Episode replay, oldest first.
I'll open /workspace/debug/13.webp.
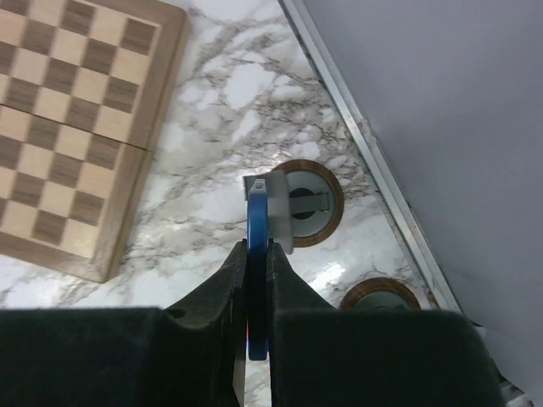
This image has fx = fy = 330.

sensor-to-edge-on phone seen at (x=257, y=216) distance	5 in
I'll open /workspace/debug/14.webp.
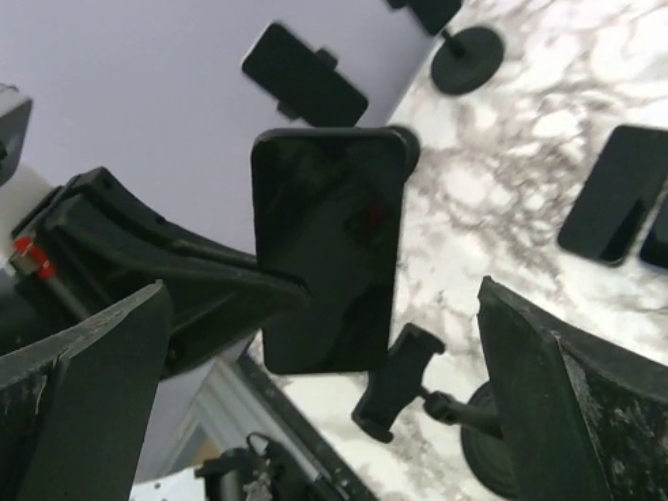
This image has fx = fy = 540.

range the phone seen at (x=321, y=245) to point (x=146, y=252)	3 in
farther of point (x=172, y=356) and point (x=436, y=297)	point (x=436, y=297)
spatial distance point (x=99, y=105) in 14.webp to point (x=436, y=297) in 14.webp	18 in
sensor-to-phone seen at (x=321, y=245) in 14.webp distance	10 in
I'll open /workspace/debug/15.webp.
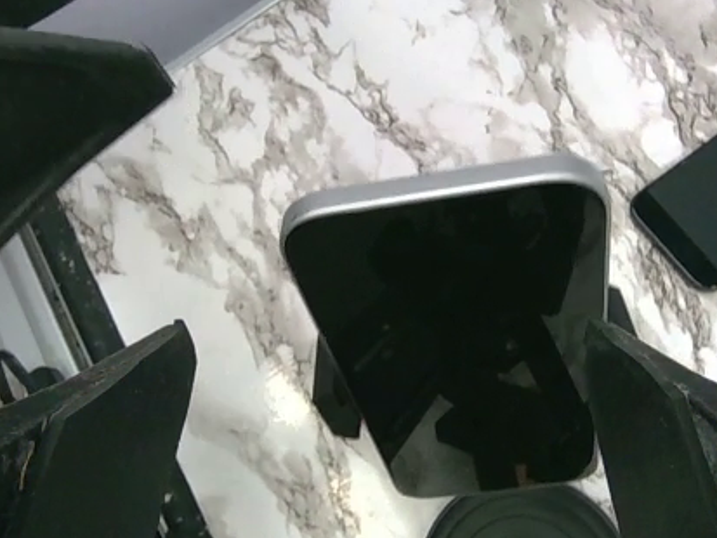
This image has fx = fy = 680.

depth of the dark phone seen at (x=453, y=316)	8 in
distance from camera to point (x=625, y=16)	17 in
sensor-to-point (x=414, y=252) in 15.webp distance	7 in
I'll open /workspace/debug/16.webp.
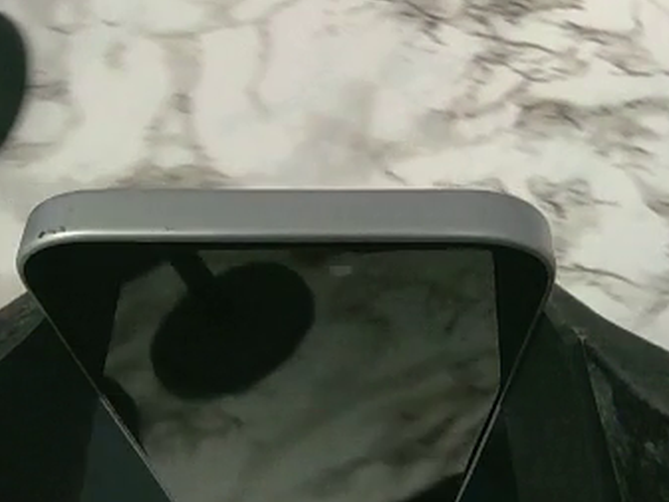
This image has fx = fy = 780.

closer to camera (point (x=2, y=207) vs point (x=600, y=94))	point (x=600, y=94)
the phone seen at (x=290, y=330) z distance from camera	4 in
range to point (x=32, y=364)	4 in
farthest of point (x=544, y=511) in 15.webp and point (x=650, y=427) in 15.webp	point (x=544, y=511) in 15.webp
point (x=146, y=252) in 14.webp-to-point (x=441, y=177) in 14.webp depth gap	17 in
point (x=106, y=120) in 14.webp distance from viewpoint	25 in
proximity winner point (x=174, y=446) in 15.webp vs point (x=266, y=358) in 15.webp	point (x=174, y=446) in 15.webp
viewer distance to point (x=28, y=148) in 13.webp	13 in
